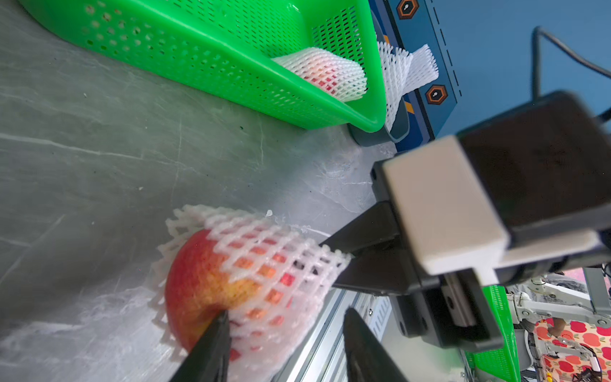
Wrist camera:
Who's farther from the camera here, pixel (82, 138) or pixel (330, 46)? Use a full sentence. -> Comparing pixel (82, 138) with pixel (330, 46), the object at greater depth is pixel (330, 46).
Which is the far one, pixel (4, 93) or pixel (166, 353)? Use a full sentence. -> From the camera's viewpoint, the farther of pixel (4, 93) and pixel (166, 353) is pixel (166, 353).
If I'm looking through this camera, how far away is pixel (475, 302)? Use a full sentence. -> Seen from the camera, pixel (475, 302) lies at a depth of 4.8 in.
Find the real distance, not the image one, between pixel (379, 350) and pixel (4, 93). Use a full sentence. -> Pixel (4, 93) lies at a distance from pixel (379, 350) of about 8.9 in.
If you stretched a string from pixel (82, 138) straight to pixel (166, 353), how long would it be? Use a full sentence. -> Measured point to point, pixel (82, 138) and pixel (166, 353) are 6.0 in apart.
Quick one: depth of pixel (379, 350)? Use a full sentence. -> As far as I can tell, pixel (379, 350) is 2.9 in from the camera.
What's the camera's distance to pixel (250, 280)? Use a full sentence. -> Relative to the camera, pixel (250, 280) sits at a depth of 3.6 in.
